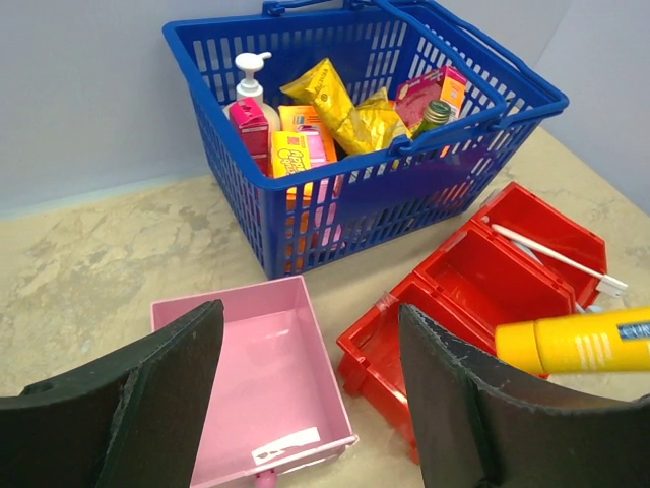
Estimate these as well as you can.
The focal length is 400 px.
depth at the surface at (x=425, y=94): 55.4 centimetres
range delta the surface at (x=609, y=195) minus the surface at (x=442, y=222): 10.6 centimetres
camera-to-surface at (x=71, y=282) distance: 44.7 centimetres
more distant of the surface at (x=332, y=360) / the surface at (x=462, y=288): the surface at (x=462, y=288)
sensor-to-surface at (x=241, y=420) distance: 38.1 centimetres
